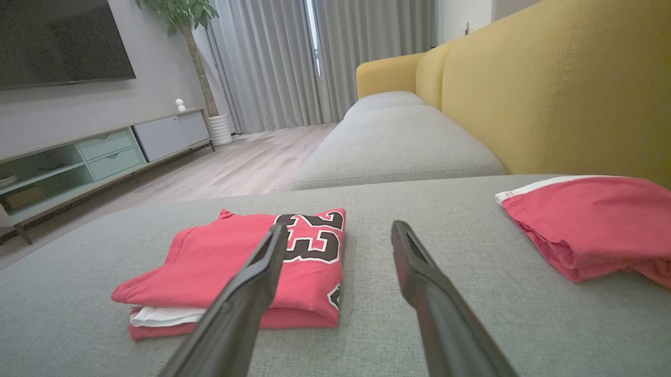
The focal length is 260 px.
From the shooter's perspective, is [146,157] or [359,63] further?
[359,63]

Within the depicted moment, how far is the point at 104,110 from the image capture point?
2.120 m

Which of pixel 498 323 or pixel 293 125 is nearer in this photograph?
pixel 498 323

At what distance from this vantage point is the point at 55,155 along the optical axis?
161.2 cm

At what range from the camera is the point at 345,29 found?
10.296 ft

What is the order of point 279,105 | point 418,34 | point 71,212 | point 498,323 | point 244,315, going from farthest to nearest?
1. point 279,105
2. point 418,34
3. point 71,212
4. point 498,323
5. point 244,315

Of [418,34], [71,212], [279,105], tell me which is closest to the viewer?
[71,212]

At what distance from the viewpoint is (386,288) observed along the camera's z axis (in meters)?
0.236

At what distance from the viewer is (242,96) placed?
3.714 meters

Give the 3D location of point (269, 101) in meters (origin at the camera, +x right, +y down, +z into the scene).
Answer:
(-0.957, -1.541, 3.689)

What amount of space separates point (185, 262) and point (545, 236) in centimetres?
36.2

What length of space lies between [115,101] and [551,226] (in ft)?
10.129

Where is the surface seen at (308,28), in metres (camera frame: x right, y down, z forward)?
(-0.344, -2.282, 3.204)

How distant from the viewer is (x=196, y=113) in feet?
8.970

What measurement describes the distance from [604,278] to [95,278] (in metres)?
0.554

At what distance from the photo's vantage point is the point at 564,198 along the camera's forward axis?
273 millimetres

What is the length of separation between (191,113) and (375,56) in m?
2.278

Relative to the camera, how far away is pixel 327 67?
11.046 ft

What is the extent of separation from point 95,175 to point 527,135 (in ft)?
7.998

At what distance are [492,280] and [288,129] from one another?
3.706 m

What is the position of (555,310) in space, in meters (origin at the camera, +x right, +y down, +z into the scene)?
(0.171, 0.079, 0.194)

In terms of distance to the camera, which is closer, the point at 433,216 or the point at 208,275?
the point at 208,275

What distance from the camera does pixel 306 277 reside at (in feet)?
0.705
